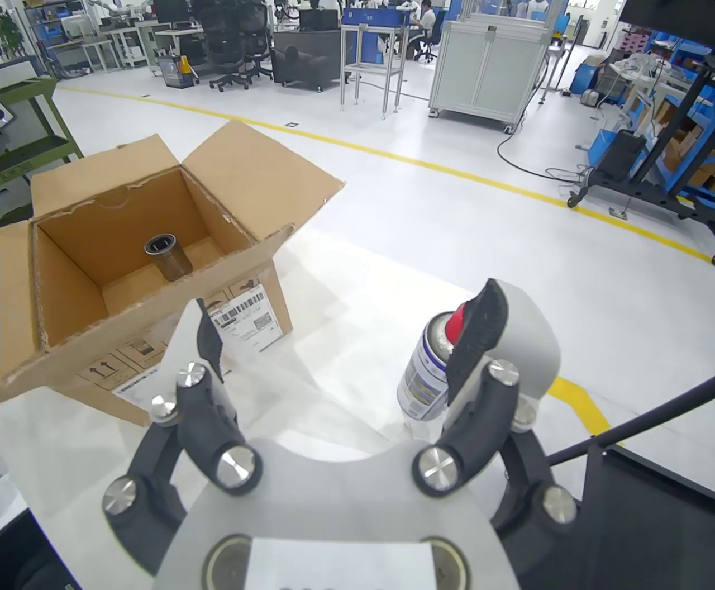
Depth of point x=616, y=231 minus depth of the can at x=425, y=374?
A) 141.1 centimetres B) 78.4 centimetres C) 43.6 centimetres

A

Guess how far the cylinder at x=167, y=257 is from the lens.
A) 43.8 centimetres B) 62.0 centimetres

A

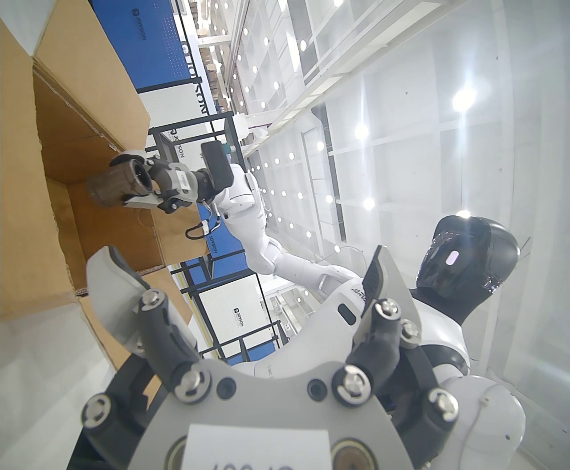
Guess how far point x=488, y=290 is from the lens.
A) 24.1 centimetres B) 46.3 centimetres C) 12.6 centimetres D) 88.8 centimetres

B

